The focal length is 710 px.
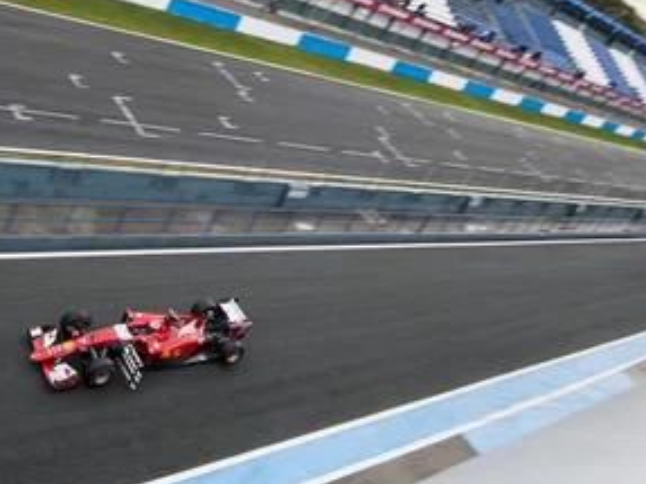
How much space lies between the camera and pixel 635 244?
110 ft

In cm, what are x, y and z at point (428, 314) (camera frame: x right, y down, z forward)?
(247, 169, 1786)

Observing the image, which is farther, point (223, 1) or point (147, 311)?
point (223, 1)

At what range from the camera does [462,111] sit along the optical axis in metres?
42.1

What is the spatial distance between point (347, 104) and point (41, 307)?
2232 centimetres

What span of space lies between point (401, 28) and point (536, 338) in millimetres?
32043

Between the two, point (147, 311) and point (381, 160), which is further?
point (381, 160)

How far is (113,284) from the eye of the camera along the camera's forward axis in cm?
1296

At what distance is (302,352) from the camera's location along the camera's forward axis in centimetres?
1397

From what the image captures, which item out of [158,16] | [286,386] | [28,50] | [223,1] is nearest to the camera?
[286,386]

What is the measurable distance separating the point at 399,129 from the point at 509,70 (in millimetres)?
27891

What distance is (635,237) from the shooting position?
34585mm

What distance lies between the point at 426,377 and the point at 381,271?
406 cm

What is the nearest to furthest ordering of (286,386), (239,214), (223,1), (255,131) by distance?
(286,386)
(239,214)
(255,131)
(223,1)

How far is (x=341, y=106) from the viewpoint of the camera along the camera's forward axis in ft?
101

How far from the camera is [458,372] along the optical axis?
52.7 ft

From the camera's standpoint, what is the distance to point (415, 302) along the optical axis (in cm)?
1803

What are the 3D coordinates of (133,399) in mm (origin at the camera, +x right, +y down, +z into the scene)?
(-2926, 2415, 10854)

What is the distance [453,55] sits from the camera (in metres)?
51.6

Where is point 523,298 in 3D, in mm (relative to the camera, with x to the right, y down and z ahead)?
(5617, 1538, 21518)

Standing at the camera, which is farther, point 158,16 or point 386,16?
point 386,16

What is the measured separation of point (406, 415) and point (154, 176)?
6.83 m

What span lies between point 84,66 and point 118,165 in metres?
7.74
